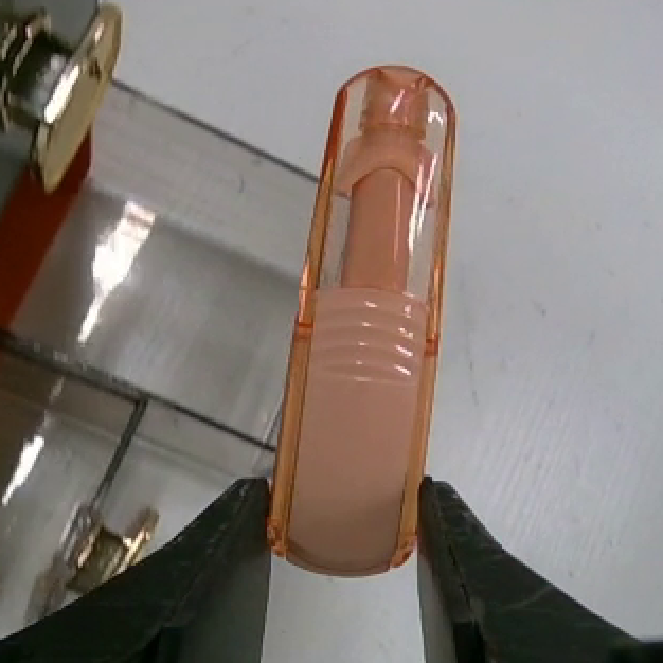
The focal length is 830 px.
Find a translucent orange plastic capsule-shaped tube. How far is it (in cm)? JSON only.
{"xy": [369, 320], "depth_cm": 13.4}
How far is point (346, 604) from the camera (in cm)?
27.6
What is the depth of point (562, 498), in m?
0.309
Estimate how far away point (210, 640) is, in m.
0.092
